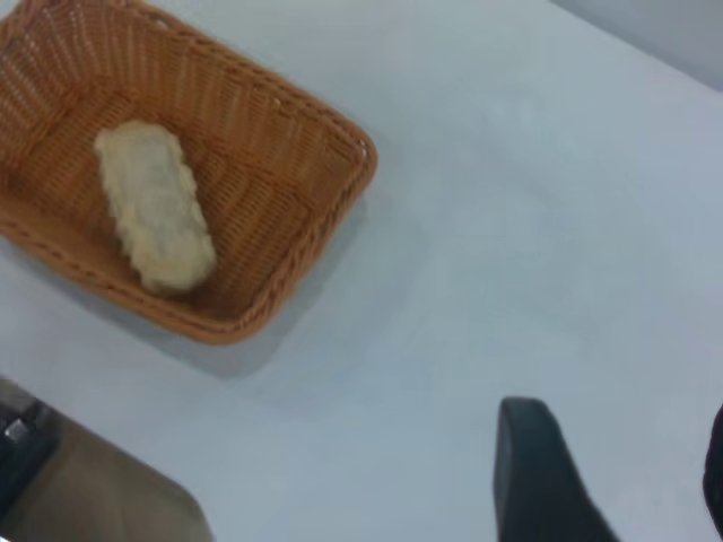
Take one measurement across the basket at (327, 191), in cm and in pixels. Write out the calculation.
True size ≈ 20.7 cm
Opposite edges: (80, 284), (218, 43)
Apparent size = sqrt((218 - 80)^2 + (284 - 43)^2) = 278 px
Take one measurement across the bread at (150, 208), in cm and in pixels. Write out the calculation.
True size ≈ 6.0 cm
Opposite edges: (114, 219), (195, 195)
Apparent size = sqrt((195 - 114)^2 + (219 - 195)^2) = 84 px
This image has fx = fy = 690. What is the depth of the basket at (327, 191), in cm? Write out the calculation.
Depth = focal length * true size / apparent size = 690 * 20.7 / 278 = 51.4 cm
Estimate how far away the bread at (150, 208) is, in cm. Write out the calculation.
Depth = focal length * true size / apparent size = 690 * 6.0 / 84 = 49.3 cm
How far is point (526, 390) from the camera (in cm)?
54.2
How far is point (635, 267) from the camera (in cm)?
59.0
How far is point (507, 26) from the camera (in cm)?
66.1
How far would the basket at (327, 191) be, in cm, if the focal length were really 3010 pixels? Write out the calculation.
Depth = focal length * true size / apparent size = 3010 * 20.7 / 278 = 224.1 cm
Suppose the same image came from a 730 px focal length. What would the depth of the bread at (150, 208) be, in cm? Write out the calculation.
Depth = focal length * true size / apparent size = 730 * 6.0 / 84 = 52.1 cm
